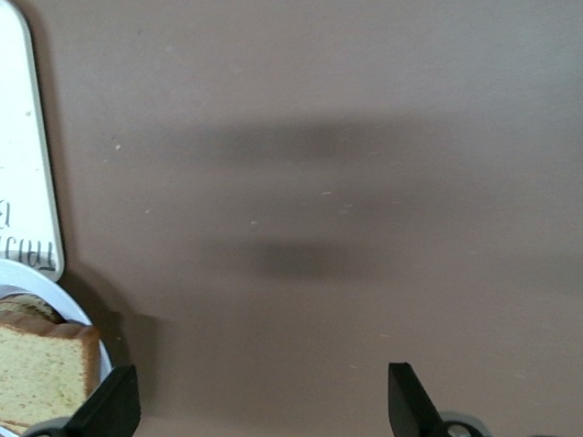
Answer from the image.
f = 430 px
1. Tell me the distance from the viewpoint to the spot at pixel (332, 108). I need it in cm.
That's 30.0 cm.
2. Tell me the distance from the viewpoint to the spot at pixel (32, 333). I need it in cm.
That's 36.0 cm.
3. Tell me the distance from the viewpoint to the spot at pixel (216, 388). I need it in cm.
That's 39.9 cm.
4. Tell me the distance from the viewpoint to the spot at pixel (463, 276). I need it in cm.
That's 30.6 cm.
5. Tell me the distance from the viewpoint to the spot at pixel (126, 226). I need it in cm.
That's 37.8 cm.
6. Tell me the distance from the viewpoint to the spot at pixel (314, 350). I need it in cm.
That's 35.7 cm.
